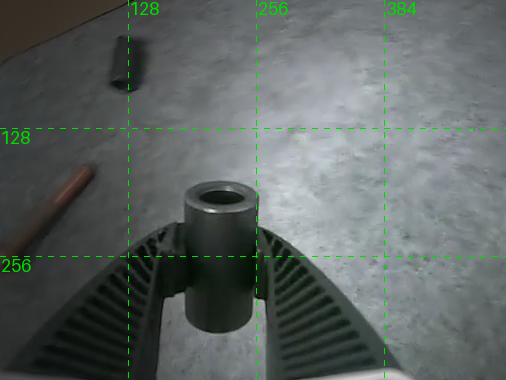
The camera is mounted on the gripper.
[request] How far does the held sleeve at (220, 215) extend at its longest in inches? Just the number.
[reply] 1.7
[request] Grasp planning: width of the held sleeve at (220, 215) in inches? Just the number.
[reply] 0.7
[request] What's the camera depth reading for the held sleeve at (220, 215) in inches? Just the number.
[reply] 4.6
